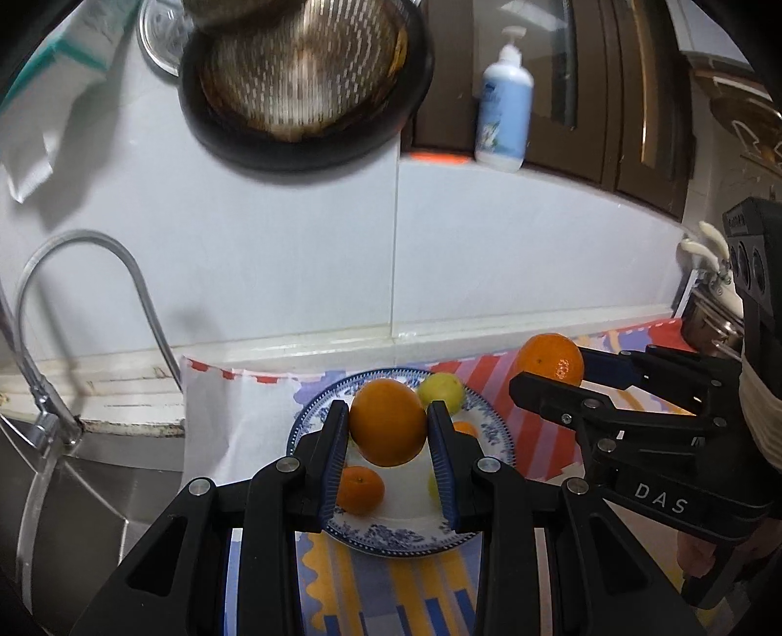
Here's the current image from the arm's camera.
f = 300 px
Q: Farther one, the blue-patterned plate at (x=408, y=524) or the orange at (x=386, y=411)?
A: the blue-patterned plate
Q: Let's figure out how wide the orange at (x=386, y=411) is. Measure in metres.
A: 0.029 metres
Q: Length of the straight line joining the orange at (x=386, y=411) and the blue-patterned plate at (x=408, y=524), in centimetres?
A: 16.2 centimetres
